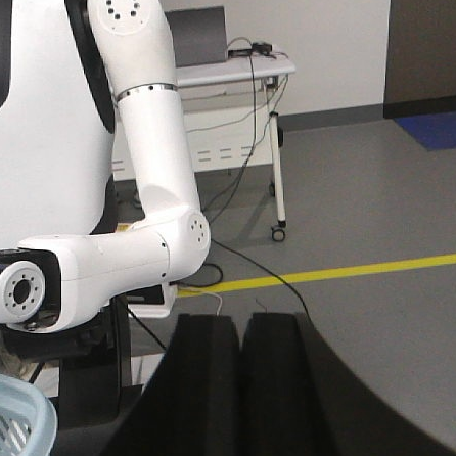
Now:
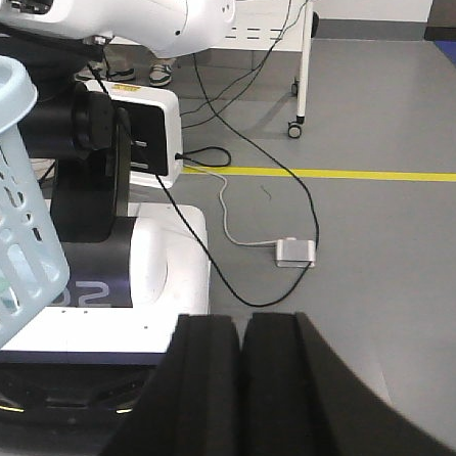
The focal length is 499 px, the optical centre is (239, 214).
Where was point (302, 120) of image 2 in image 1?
[283, 223]
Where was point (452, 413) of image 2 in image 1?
out of view
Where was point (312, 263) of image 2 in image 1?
hidden
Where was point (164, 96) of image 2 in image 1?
hidden
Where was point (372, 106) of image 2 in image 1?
[347, 197]
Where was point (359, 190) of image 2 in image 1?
[349, 289]
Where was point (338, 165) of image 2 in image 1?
[325, 264]
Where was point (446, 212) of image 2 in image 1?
[435, 299]
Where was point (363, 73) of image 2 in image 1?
[333, 163]
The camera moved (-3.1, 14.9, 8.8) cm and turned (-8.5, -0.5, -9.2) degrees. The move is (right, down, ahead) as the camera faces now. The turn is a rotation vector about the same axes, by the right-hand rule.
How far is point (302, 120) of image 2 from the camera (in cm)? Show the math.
Match in image 1: (283, 223)
Lens distortion: small
Corrected for the turn = (283, 223) rotated by (8.5, 0.5, 9.2) degrees = (292, 156)
Disparity in y = 156 − 120 = 36 px
Pixels from centre = 156 − 214 = -58 px
Depth = (focal length × move down − pixels from centre × move ahead) / disparity = (499 × 14.9 − (-58) × 8.8) / 36 = (7435.1 − (-510.4)) / 36 = 7945.5 / 36 = 220.7 cm
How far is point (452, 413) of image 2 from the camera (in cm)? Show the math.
Match in image 1: out of view, so can't triangulate
Depth by eye ≈ 106.6 cm
